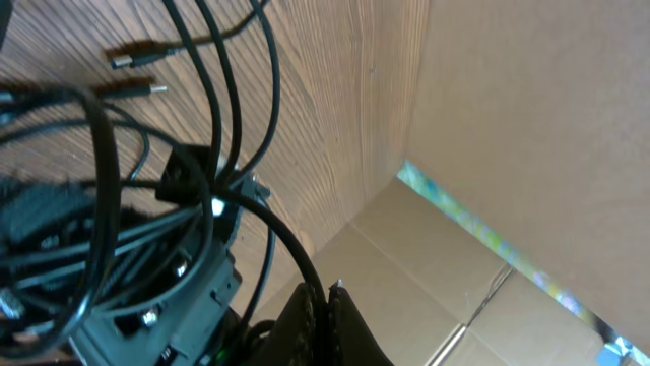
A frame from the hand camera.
I'd like the distance from the camera to point [538, 61]. Reply in plain English. Answer: Point [538, 61] is at a depth of 46.1 centimetres.
How far away from the viewer does point [285, 272] sit? Reply in plain English. Answer: Point [285, 272] sits 90.2 centimetres from the camera.
I want to know how far point [513, 55] is from point [289, 163]. Reply in plain English. Answer: A string stretched from point [513, 55] to point [289, 163] would measure 37.3 centimetres.
whether point [513, 55] is farther from the viewer than point [446, 289] Answer: nope
I want to know how far point [219, 300] is from the camera. Reply in plain English. Answer: The estimated depth of point [219, 300] from the camera is 15.9 centimetres.
Order point [289, 163] and point [235, 18] by distance to the camera: which is closest? Reply in plain English. Answer: Between point [289, 163] and point [235, 18], the one closer to the camera is point [235, 18].
If you measured straight from point [446, 289] to point [219, 300] with a ruler, what would you get? Reply in plain English. Answer: A string stretched from point [446, 289] to point [219, 300] would measure 88.4 centimetres.
